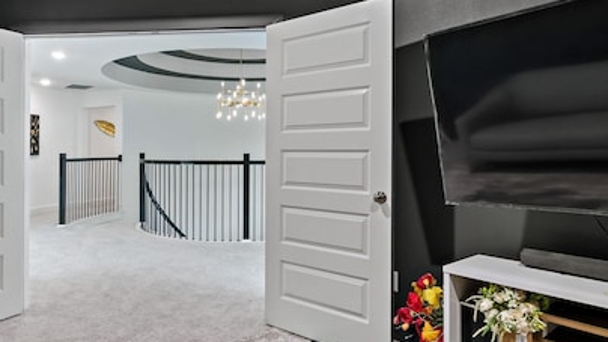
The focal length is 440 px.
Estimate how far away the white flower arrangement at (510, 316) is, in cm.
175.5
